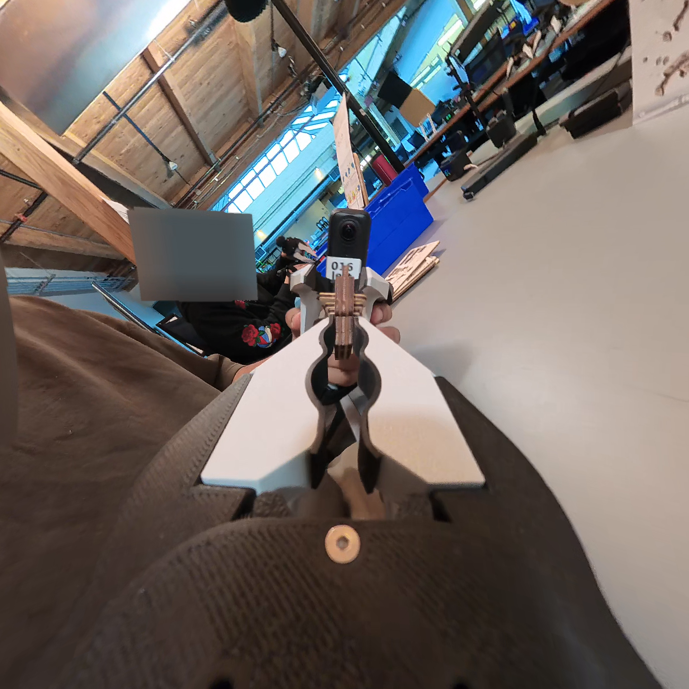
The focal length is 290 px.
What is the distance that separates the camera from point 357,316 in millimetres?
132

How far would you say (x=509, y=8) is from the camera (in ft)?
14.902

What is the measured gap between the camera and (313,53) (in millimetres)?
1455

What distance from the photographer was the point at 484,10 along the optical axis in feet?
5.252

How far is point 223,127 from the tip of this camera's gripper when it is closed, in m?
6.323

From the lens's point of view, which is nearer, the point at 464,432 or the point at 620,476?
the point at 464,432

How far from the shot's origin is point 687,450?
0.364ft

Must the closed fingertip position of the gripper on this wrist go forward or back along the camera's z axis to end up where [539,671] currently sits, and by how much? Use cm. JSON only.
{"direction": "back", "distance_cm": 11.5}

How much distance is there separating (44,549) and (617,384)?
314 mm

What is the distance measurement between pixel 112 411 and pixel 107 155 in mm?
4988

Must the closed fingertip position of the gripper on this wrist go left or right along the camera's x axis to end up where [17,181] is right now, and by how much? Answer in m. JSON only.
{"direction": "left", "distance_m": 3.354}

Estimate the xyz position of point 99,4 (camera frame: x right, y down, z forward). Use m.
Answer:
(-1.445, -2.003, 1.705)

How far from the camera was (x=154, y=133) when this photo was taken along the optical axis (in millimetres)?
3899

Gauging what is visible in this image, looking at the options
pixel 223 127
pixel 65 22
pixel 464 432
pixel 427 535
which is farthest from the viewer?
pixel 223 127

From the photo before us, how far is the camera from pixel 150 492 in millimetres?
61

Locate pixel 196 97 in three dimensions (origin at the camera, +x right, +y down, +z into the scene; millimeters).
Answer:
(-2012, -3354, 3929)

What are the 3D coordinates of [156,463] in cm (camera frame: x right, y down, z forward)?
(-4.3, 2.7, 6.7)

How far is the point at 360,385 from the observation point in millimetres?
115

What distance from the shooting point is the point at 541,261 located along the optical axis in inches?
10.24

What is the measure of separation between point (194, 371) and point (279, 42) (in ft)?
19.999

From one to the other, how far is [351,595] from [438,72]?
272.95 inches

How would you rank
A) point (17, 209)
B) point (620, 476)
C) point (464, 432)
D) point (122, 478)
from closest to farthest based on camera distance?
point (464, 432) → point (620, 476) → point (122, 478) → point (17, 209)

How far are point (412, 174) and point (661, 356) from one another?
3.094 ft

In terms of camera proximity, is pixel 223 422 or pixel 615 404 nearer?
pixel 223 422

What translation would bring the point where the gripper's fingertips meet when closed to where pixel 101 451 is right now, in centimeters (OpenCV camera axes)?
(-18.0, 9.4, 6.2)

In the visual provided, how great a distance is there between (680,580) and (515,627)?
10.2 centimetres
